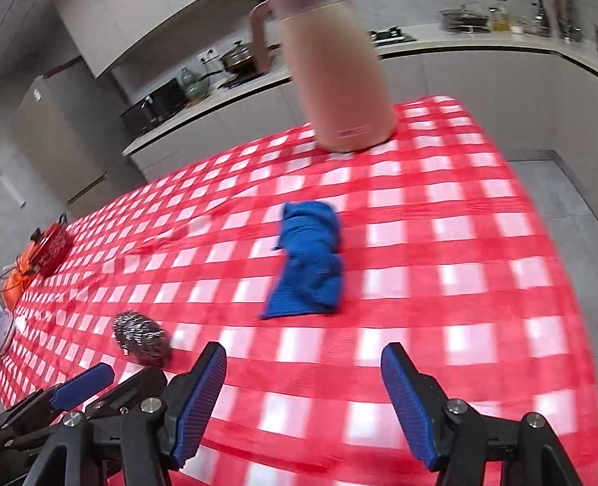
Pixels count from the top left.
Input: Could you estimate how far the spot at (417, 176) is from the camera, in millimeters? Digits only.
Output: 307
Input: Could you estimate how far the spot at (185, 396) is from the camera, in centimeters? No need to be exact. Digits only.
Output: 8
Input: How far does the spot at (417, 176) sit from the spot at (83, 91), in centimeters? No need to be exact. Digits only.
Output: 255
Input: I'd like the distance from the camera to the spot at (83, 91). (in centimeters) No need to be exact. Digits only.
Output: 162
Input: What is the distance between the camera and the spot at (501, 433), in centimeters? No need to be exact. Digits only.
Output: 6
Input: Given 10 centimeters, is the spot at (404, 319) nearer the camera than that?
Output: no
